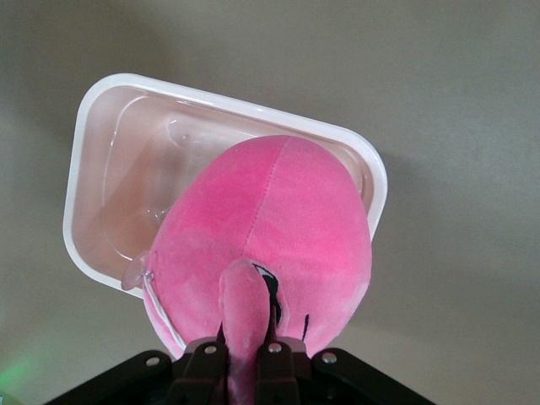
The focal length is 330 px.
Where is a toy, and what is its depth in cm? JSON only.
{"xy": [267, 228], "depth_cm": 17.9}
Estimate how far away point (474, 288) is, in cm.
44.1
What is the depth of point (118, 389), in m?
0.10
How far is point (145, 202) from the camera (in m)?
0.49
